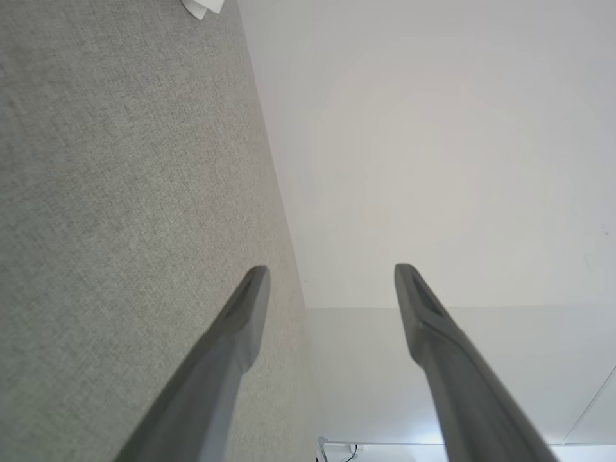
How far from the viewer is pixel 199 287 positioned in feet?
0.686

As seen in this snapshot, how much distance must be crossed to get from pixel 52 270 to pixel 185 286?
0.077 metres

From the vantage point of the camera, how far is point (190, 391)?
64 mm

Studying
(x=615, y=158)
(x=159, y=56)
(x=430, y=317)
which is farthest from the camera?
(x=615, y=158)

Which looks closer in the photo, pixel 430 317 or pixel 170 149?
pixel 430 317

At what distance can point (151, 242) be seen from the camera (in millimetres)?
171

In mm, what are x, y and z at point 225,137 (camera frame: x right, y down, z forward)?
(-64, -74, 258)

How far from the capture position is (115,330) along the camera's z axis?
148 mm

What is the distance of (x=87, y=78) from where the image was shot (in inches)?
5.56

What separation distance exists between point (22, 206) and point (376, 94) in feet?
1.295

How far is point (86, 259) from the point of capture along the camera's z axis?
137 mm

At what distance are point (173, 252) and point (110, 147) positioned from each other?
0.207ft

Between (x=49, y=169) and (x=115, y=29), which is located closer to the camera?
(x=49, y=169)

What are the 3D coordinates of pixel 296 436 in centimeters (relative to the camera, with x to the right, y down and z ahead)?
(-1.6, 27.8, 41.2)

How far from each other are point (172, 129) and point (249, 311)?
0.493 ft

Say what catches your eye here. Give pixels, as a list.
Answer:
- garment [203, 6]

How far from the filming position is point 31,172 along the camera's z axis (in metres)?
0.118

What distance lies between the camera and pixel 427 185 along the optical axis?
0.470m
